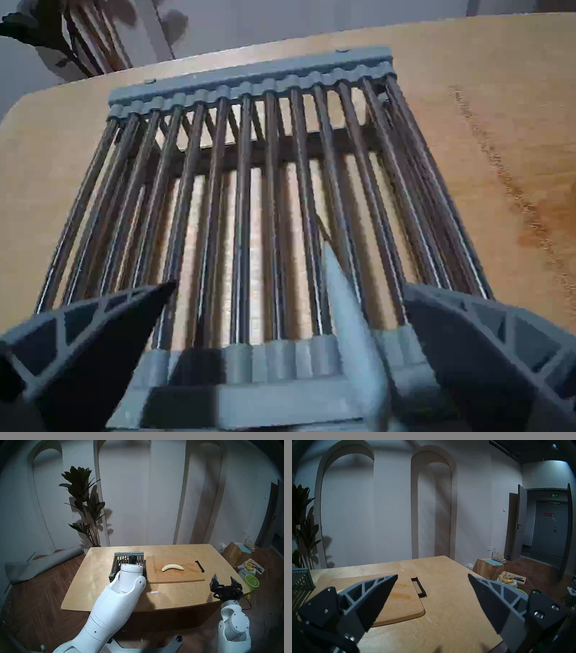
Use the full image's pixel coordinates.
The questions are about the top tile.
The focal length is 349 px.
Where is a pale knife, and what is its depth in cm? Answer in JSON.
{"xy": [352, 343], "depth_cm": 9.9}
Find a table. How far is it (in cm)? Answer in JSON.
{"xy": [3, 184], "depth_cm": 35.1}
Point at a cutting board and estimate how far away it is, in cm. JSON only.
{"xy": [535, 137], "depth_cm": 26.7}
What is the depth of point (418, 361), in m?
0.117
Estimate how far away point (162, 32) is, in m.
1.473
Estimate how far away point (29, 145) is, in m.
0.393
